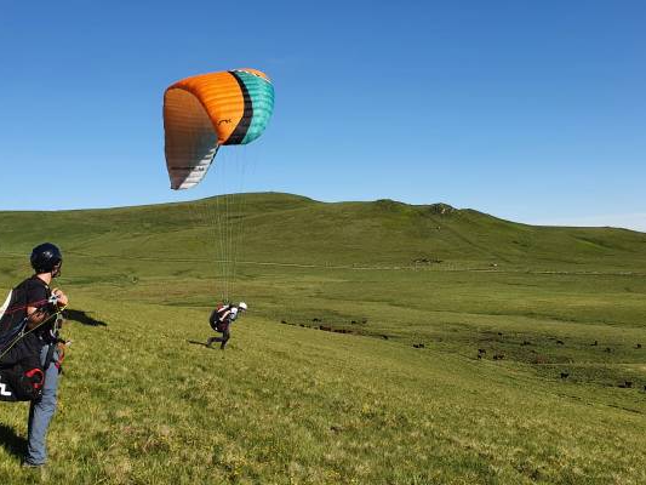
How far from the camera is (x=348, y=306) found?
64884 mm

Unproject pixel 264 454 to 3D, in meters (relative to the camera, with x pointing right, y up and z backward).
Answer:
(-1.06, -3.79, -9.59)

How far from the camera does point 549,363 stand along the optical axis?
37.1 metres

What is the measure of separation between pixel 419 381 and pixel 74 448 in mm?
18277

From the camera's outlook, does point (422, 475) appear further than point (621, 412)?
No

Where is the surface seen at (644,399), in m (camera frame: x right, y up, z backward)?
(16.13, -7.92, -28.37)

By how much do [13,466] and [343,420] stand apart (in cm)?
773

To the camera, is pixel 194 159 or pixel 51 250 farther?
pixel 194 159

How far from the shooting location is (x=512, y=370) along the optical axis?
33.7 metres

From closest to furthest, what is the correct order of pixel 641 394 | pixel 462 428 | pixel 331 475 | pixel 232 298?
1. pixel 331 475
2. pixel 462 428
3. pixel 641 394
4. pixel 232 298

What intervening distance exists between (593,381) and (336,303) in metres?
37.7

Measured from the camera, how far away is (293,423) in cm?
1198

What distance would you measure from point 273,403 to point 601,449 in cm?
911

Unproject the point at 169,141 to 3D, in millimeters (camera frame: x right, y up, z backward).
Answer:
(-7330, 4808, -25051)

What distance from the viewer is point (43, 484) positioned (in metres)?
6.93

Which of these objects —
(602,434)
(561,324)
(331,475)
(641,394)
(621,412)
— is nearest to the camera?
(331,475)

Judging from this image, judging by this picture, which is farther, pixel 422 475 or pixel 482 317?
pixel 482 317

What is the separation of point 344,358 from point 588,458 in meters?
15.0

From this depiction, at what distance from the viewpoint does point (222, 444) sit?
9.67m

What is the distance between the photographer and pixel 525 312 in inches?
2468

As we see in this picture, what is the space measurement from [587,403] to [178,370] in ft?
67.1

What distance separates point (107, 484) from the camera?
7233 mm

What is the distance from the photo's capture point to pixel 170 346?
19.0m
